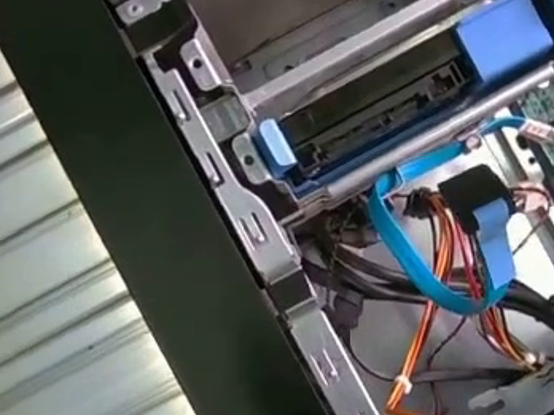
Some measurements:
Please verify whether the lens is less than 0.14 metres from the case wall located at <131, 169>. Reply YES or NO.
NO
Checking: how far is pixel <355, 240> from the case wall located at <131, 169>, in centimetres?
Roughly 17.1 centimetres
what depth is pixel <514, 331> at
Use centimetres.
Roughly 34.4 centimetres
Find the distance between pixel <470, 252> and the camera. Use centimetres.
Roughly 29.5 centimetres
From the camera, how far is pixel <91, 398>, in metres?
Roughly 0.379 metres
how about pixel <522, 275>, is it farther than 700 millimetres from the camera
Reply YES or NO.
NO
